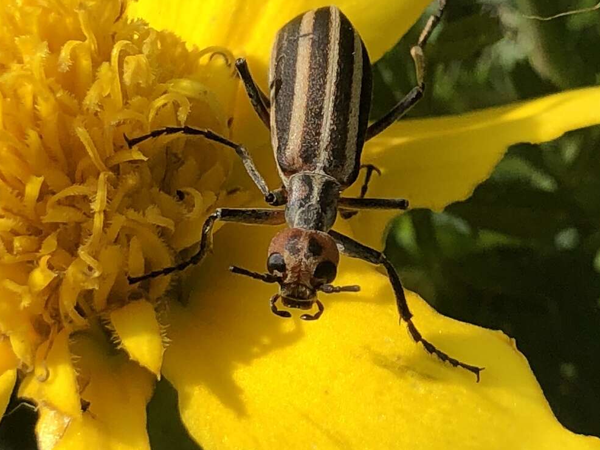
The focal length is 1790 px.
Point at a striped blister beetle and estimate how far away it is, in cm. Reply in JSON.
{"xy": [313, 162], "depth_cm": 9.2}
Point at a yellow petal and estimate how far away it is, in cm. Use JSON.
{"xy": [400, 444], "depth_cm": 8.1}
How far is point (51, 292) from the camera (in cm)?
8.8
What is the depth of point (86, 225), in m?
0.088
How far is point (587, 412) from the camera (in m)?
0.098
